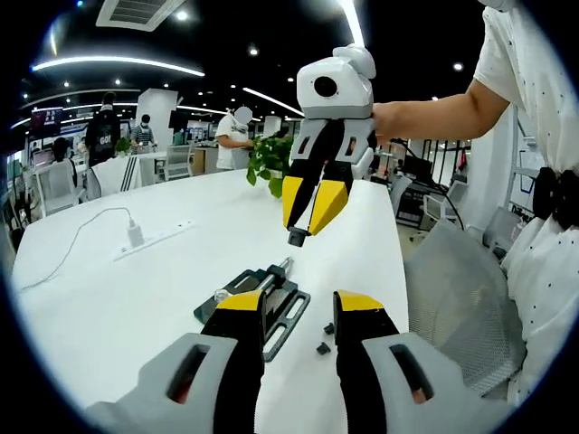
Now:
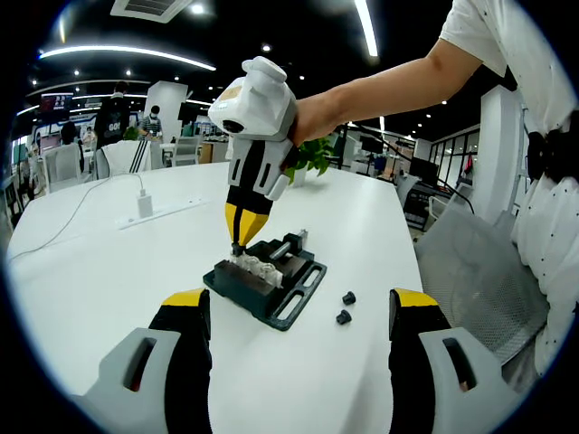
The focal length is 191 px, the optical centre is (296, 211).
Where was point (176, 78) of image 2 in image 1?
[166, 85]
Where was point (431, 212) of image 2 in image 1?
[426, 210]
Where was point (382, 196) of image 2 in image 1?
[373, 204]
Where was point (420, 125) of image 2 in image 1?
hidden
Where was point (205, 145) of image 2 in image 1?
[198, 151]
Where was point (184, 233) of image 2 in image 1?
[173, 264]
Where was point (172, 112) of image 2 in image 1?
[163, 120]
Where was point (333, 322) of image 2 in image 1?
[313, 353]
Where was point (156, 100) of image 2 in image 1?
[147, 109]
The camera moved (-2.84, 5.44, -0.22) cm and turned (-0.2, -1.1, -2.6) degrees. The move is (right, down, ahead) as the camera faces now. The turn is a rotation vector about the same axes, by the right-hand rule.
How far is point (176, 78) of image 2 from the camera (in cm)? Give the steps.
Same point in image 1: (166, 85)
Lens distortion: too large to triangulate
Depth by eye ≈ 385.5 cm
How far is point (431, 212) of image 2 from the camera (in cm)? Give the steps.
Same point in image 1: (426, 210)
Lens distortion: too large to triangulate
Depth by eye ≈ 199.2 cm
